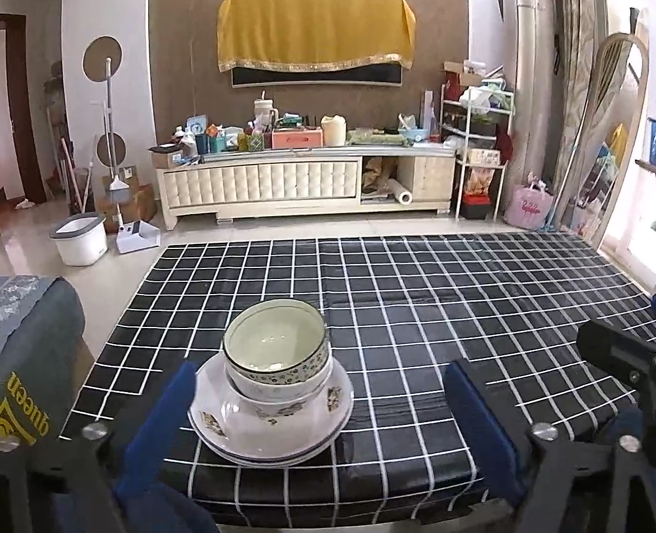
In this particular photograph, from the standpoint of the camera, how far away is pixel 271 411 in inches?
12.44

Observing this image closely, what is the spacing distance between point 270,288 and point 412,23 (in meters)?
1.969

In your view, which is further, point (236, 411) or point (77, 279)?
point (77, 279)

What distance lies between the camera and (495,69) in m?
1.874

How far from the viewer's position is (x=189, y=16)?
151.5cm

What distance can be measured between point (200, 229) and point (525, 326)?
68.56 inches

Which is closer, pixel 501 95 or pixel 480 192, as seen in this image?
pixel 501 95

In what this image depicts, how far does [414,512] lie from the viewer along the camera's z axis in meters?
0.312

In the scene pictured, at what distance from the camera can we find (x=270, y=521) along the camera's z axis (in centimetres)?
28.9

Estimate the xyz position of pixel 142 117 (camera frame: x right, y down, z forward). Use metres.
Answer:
(-1.164, -0.945, 1.778)

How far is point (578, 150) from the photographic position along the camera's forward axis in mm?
1730

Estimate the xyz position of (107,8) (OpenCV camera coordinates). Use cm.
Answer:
(-136.7, -162.6, 133.2)

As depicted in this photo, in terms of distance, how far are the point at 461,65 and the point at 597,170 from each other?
135.7 cm

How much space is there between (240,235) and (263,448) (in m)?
1.565

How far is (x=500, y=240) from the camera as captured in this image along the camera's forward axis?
79.1 cm

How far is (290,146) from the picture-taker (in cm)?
172.9

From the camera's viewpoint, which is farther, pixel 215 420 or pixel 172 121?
pixel 172 121

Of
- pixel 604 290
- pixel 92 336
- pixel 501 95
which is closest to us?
pixel 604 290

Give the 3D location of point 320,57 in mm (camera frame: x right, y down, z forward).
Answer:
(-36, -1237, 1747)

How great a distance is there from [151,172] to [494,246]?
2049 mm

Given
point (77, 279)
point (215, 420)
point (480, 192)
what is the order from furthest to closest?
point (480, 192)
point (77, 279)
point (215, 420)

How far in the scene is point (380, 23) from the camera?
5.490 ft

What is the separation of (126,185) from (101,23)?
1159mm
